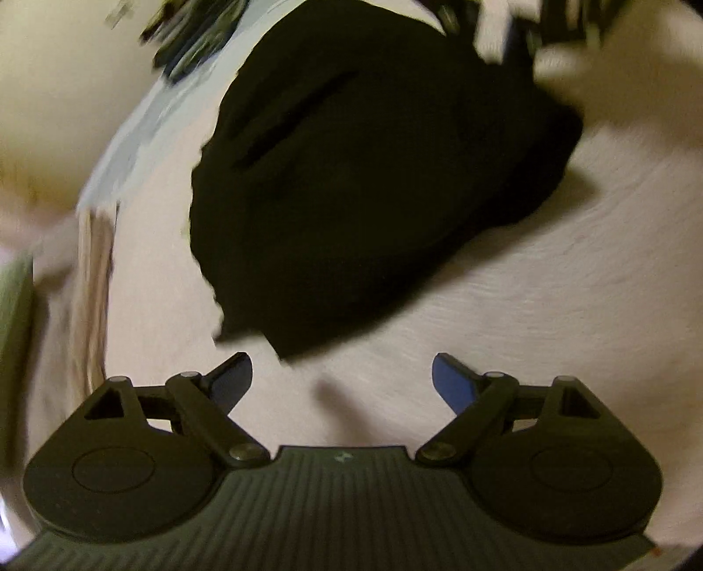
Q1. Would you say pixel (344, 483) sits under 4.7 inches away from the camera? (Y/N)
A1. Y.

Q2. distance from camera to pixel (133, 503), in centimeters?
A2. 4.1

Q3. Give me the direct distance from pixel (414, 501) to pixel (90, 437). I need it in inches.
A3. 2.8

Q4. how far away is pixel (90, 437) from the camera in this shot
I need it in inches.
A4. 2.1

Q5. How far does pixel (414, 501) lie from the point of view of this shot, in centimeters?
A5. 4.8

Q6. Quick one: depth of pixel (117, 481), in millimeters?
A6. 44

